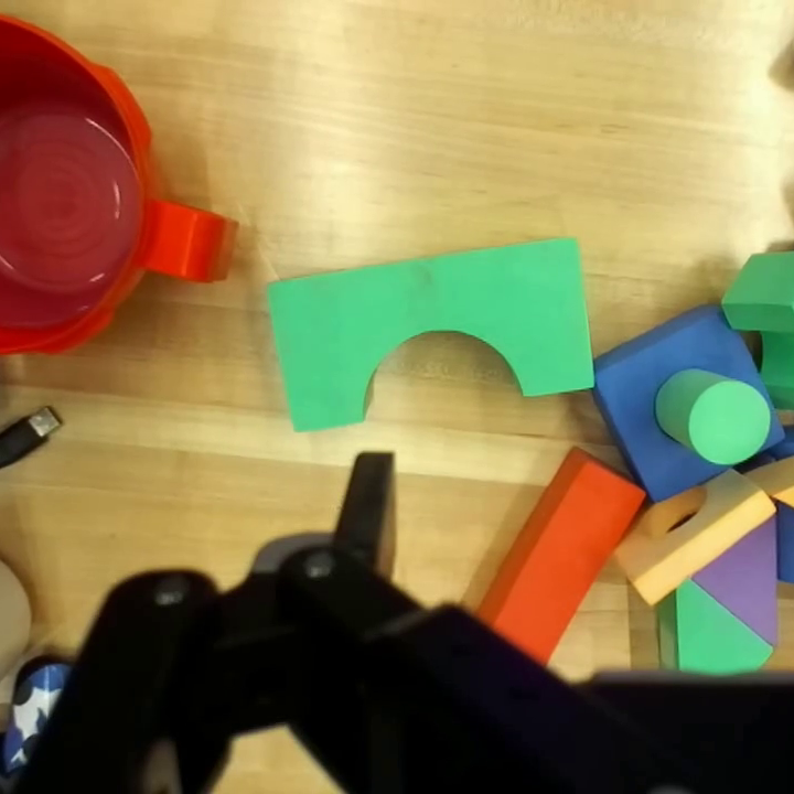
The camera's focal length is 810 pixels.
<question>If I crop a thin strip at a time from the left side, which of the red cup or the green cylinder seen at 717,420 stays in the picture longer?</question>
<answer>the green cylinder</answer>
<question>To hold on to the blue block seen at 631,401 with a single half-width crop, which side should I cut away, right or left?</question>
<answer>left</answer>
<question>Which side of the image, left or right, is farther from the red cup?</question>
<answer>right</answer>
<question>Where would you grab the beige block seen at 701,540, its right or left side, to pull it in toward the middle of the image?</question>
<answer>left</answer>
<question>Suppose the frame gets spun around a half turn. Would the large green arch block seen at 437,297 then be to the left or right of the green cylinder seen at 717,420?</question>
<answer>right</answer>
